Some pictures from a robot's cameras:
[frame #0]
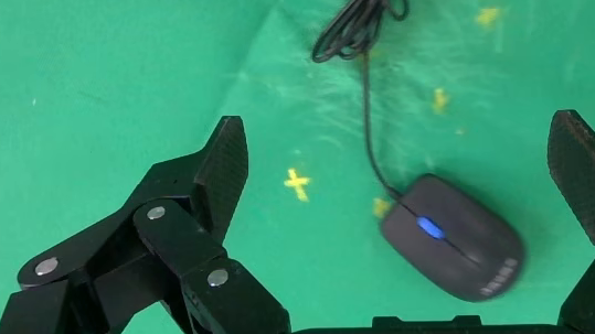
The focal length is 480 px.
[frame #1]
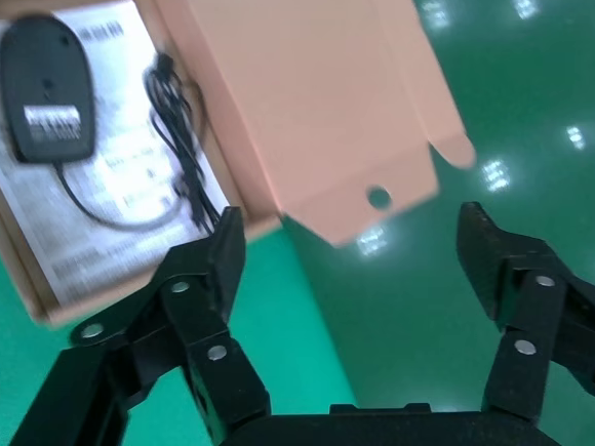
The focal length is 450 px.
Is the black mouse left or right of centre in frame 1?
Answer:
Left.
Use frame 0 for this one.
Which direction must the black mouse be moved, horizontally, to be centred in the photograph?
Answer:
Left.
